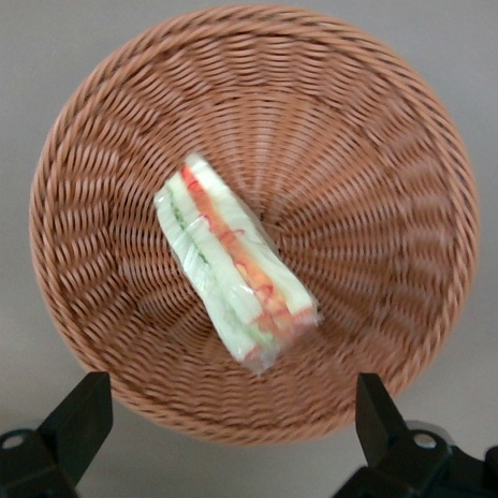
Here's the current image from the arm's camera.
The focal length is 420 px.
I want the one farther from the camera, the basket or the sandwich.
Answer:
The basket.
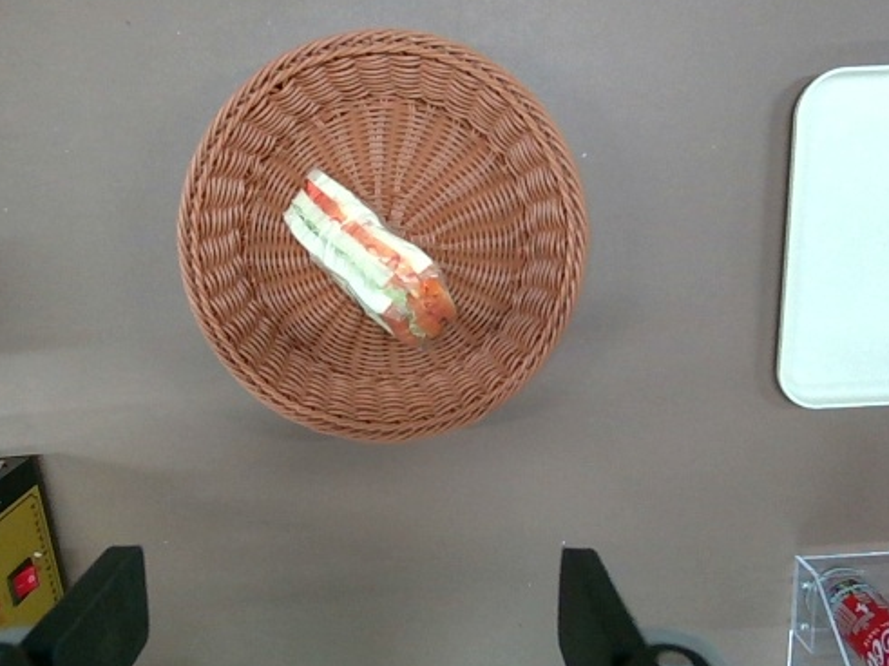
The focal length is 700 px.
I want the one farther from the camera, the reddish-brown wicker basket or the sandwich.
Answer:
The reddish-brown wicker basket.
